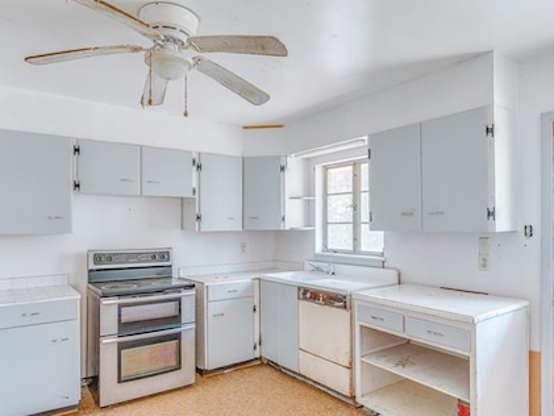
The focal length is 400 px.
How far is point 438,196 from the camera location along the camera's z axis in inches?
104

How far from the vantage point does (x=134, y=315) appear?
313cm

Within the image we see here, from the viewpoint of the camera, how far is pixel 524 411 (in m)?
2.36

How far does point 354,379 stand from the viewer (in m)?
2.90

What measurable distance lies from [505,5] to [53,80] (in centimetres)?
289

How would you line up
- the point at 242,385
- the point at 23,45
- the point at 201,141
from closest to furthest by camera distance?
the point at 23,45
the point at 242,385
the point at 201,141

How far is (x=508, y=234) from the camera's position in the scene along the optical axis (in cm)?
256

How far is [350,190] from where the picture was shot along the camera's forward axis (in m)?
3.94

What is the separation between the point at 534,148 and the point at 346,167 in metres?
1.77

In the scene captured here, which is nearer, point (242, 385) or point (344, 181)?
point (242, 385)

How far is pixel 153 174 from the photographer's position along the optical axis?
3.60m

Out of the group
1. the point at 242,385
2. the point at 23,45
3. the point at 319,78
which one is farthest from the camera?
the point at 242,385

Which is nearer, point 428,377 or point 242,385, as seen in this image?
point 428,377

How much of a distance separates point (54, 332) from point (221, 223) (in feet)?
5.58

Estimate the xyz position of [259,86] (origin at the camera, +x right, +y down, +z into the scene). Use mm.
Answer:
(-123, -897, 2994)

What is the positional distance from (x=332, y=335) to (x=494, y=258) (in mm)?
1297

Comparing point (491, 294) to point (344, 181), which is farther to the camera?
point (344, 181)

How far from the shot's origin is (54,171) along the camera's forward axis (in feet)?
10.2

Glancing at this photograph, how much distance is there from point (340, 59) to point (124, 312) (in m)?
2.42

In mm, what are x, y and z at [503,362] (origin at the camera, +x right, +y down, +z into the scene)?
(1330, 909, 2262)

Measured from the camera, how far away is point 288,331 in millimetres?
3496

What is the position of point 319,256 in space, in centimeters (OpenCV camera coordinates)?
(44, 50, 406)

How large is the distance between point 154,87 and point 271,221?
2.10 m
